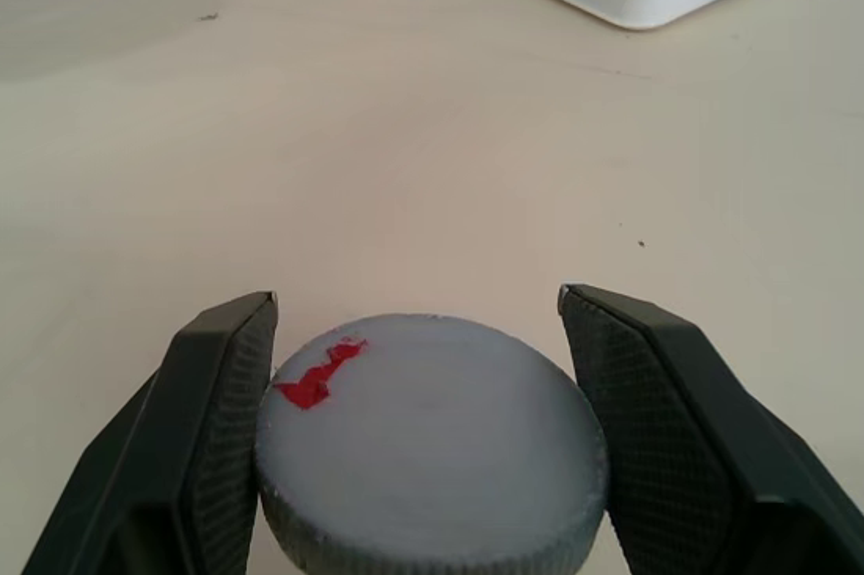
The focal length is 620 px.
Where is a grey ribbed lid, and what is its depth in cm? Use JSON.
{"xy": [432, 464], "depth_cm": 7.3}
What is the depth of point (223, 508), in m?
0.07
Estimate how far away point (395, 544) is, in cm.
6.4
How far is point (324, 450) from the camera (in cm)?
7.5
